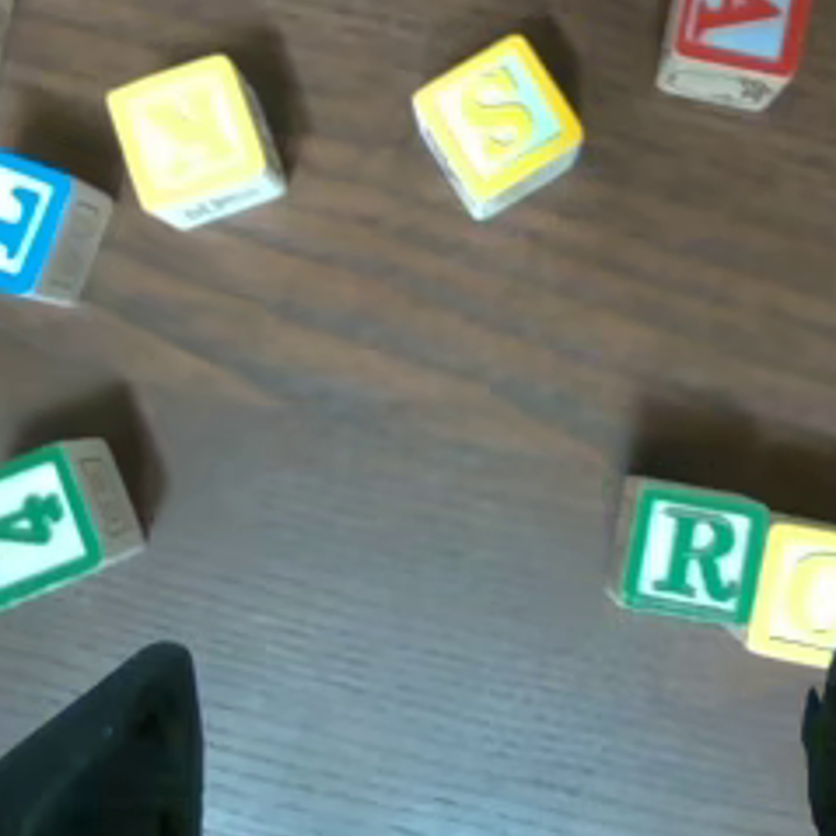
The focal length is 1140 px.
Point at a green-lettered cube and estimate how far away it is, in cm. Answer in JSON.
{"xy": [43, 515], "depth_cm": 25.5}
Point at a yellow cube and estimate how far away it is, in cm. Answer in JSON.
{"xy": [183, 113], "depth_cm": 26.2}
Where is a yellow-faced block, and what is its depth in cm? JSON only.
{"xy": [827, 568], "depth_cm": 25.4}
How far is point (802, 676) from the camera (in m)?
0.282
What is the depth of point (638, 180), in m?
0.291
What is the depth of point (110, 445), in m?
0.286
